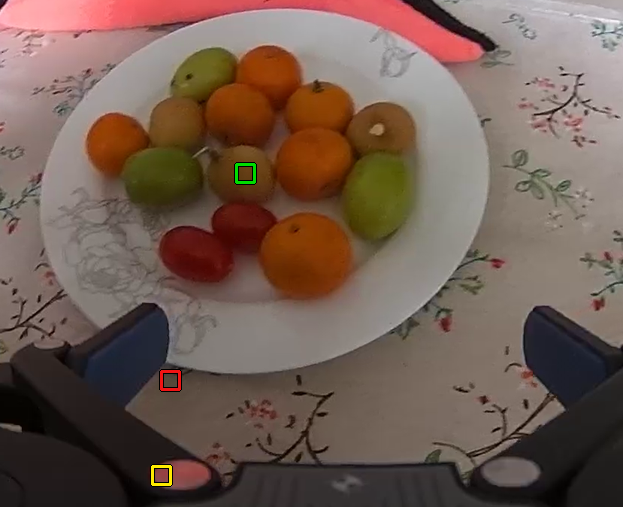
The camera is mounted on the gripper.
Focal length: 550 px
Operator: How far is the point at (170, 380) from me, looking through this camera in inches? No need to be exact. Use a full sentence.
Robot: Looking through the camera, the point at (170, 380) is about 8 inches away.
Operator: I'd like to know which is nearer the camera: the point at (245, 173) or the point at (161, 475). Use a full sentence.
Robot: Checking the point at (245, 173) against the point at (161, 475), the one with less depth is the point at (161, 475).
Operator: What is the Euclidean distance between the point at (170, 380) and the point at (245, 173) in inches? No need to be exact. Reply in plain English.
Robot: Straight-line distance, the point at (170, 380) to the point at (245, 173): 3 inches.
